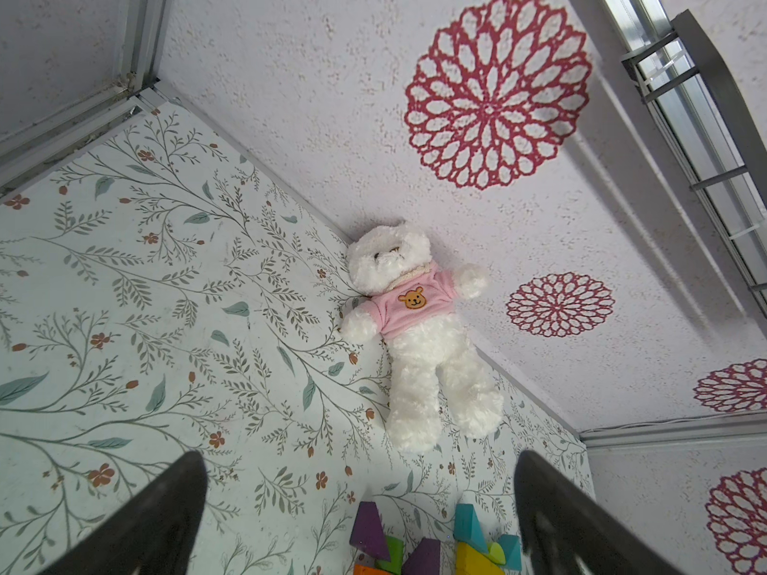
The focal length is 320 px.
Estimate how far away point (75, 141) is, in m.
0.36
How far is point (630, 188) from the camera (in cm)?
41.7
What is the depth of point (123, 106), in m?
0.41
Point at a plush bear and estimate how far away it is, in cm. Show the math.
Pixel: (408, 312)
Edges: (404, 224), (431, 449)
Size in pixels = sqrt((431 - 404)^2 + (449 - 224)^2) = 227 px
Physical size ≈ 29.4 cm
Depth = focal length * physical size / size in pixels = 320 * 29.4 / 227 = 41.4 cm
